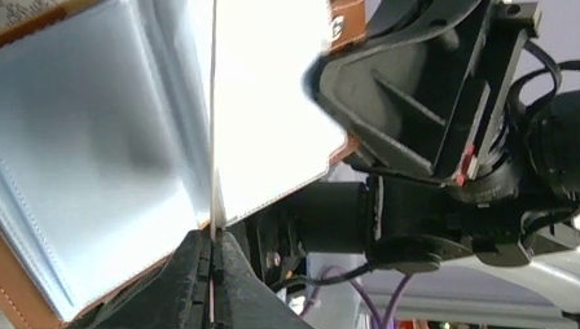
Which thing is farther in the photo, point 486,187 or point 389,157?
point 486,187

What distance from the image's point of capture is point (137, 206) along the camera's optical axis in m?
0.187

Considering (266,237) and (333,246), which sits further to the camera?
(333,246)

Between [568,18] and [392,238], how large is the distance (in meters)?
0.414

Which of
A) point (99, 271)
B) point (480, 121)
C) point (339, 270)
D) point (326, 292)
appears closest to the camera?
point (99, 271)

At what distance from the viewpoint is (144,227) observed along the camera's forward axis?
19.2 centimetres

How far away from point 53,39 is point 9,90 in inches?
0.72

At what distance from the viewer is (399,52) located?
243 millimetres

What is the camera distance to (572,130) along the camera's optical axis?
31.9 centimetres

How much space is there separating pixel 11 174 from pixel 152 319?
9.2cm

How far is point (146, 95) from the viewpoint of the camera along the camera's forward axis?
0.174 metres

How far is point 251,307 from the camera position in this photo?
0.296 feet

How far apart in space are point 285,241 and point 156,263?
259 mm

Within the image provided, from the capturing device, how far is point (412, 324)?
1003mm

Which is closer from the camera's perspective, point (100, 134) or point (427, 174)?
point (100, 134)

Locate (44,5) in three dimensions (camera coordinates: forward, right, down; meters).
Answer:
(0.207, -0.096, -0.062)

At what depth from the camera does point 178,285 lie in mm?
99

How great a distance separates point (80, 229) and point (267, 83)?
81 mm

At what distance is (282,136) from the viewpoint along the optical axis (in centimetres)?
21.2

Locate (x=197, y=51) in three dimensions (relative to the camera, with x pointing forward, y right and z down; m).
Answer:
(0.173, -0.030, -0.036)

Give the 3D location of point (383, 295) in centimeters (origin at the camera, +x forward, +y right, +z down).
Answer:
(83.3, 13.3, 19.2)

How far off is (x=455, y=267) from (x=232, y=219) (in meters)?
0.644

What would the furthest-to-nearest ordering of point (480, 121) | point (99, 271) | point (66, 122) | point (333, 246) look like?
point (333, 246) → point (480, 121) → point (99, 271) → point (66, 122)
